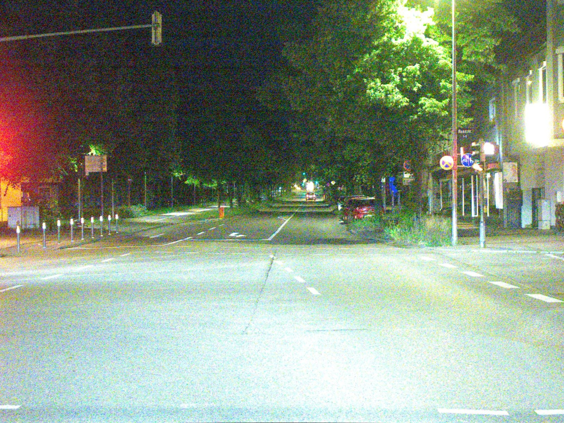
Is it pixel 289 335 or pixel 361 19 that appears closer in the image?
pixel 289 335

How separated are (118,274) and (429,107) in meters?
19.1

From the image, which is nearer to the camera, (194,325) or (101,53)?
(194,325)

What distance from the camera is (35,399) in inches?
350

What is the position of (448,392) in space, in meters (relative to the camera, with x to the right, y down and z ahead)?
(1.29, 1.39, 9.38)

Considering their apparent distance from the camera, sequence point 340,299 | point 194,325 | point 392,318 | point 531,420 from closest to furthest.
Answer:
point 531,420 < point 194,325 < point 392,318 < point 340,299

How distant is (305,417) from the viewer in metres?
8.28

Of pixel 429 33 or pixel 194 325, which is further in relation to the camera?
pixel 429 33

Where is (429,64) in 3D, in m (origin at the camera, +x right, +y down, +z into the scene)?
(4.71, -4.66, 38.66)

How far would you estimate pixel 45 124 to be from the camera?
57.1 m

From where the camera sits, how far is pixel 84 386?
378 inches

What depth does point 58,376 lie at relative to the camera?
10.1m

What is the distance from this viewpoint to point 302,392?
9.31m

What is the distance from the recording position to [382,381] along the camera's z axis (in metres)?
9.99

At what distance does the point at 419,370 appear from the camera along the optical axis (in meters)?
10.7

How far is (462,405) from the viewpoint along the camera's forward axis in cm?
892

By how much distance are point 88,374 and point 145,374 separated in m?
0.51

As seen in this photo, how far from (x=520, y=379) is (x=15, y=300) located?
9.12 metres

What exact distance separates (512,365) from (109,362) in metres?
3.67

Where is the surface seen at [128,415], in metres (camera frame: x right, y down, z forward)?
(-1.05, 1.39, 8.26)

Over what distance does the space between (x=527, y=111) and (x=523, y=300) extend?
3301 centimetres

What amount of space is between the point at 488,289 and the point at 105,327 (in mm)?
8460

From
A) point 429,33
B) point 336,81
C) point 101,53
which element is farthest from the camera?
point 101,53
